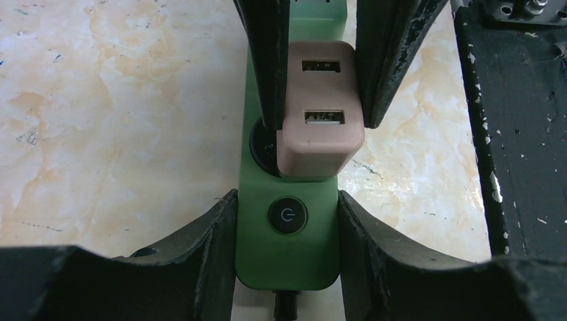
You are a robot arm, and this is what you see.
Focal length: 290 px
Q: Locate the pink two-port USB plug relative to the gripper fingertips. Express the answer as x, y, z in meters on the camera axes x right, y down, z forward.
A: (0.010, -0.029, -0.062)
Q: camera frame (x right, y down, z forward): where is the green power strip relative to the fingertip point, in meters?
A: (0.000, 0.021, -0.030)
